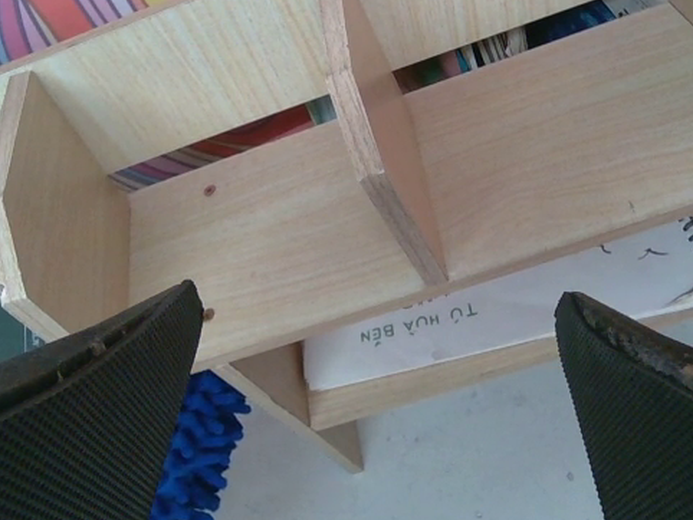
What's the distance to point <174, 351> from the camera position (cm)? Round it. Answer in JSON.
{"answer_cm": 14}
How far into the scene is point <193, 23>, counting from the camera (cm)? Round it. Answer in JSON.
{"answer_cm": 30}
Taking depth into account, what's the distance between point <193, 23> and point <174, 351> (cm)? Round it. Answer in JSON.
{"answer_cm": 22}
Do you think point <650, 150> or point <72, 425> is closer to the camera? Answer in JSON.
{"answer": "point <72, 425>"}
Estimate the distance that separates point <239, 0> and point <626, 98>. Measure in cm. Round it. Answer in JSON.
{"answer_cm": 22}
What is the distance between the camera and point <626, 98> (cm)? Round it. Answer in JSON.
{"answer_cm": 30}
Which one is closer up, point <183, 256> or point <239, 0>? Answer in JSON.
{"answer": "point <239, 0>"}
